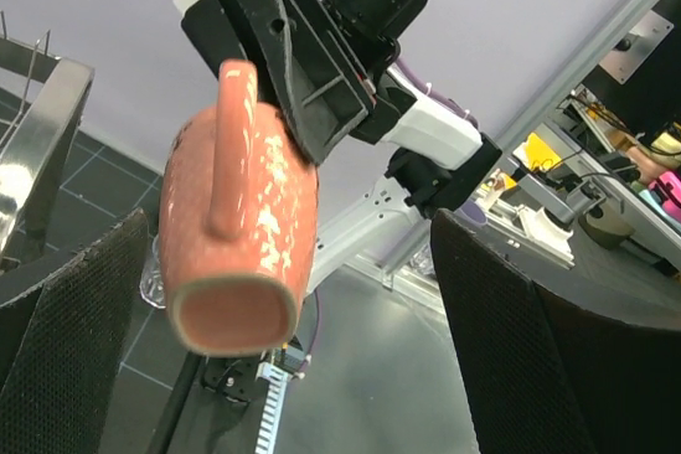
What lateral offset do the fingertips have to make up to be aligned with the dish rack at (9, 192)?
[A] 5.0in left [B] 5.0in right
A
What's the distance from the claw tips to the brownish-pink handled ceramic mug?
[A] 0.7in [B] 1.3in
A
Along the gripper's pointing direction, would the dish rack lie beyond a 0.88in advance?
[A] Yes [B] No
A
